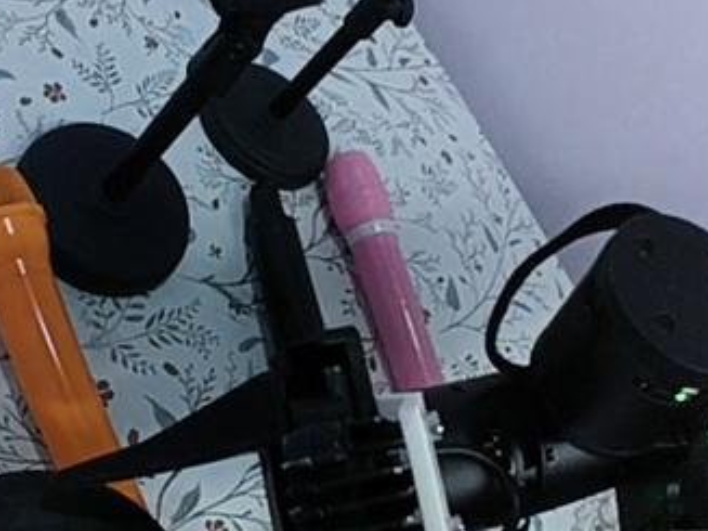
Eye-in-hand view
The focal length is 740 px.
- The spot at pixel (369, 109) vs the spot at pixel (174, 523): how much deeper into the scene is the first? Use a full sentence.
- The additional distance from the camera to the spot at pixel (369, 109), beyond the spot at pixel (174, 523), is 312 millimeters.
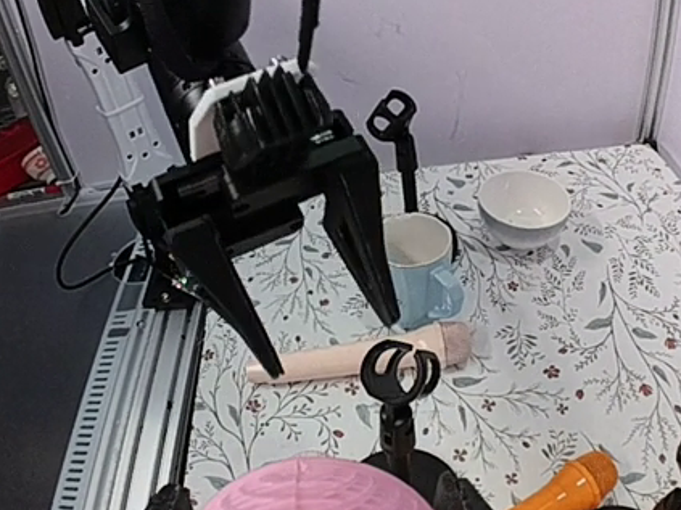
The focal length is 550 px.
- The spot at pixel (127, 89) vs the spot at pixel (126, 4): how much deeper into the scene is the first? Use a full sentence.
- The additional distance from the camera to the spot at pixel (127, 89), beyond the spot at pixel (126, 4), is 255 millimeters.
